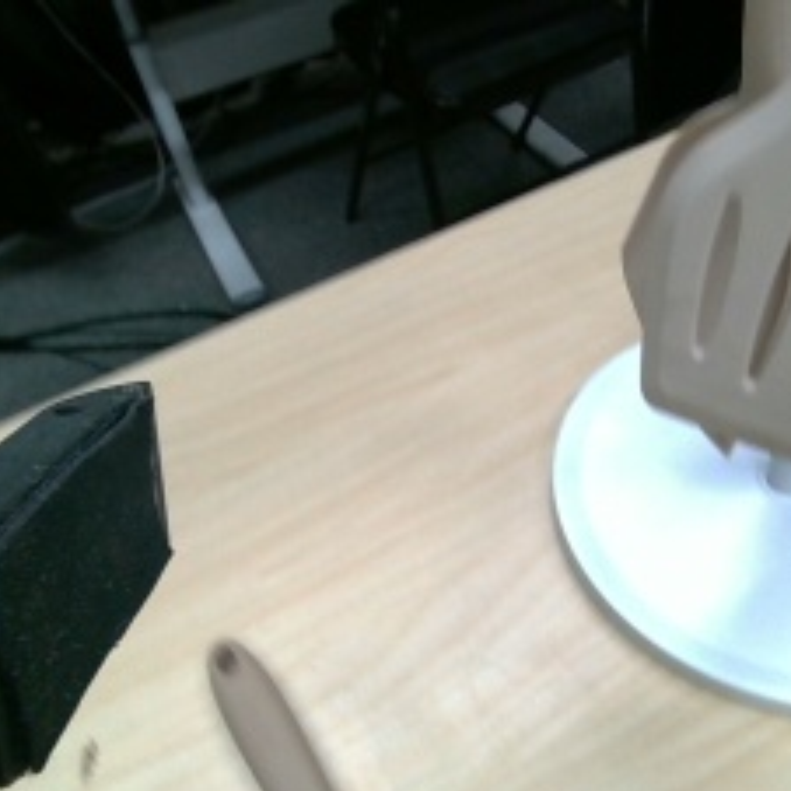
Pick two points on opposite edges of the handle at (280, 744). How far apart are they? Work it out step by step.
Physical span ≈ 2.4 cm
Edge pixels: (246, 764), (304, 731)
Apparent span = √((304 − 246)² + (764 − 731)²) = 67 px
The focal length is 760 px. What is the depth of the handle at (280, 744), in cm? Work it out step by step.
Depth = focal length × physical span ÷ apparent span = 760 × 2.4 ÷ 67 = 27.2 cm
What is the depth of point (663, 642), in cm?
30.0
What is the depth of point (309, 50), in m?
1.613
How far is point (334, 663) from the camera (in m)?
0.322
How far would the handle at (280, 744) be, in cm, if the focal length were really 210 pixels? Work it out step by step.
Depth = focal length × physical span ÷ apparent span = 210 × 2.4 ÷ 67 = 7.5 cm
